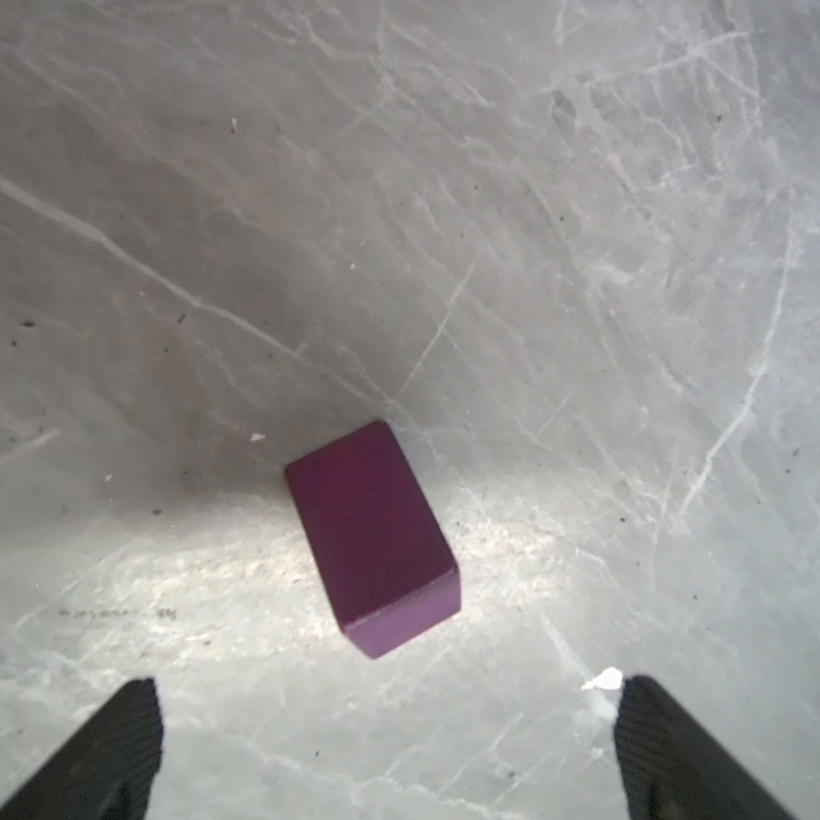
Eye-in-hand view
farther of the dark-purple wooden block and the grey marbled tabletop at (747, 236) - the grey marbled tabletop
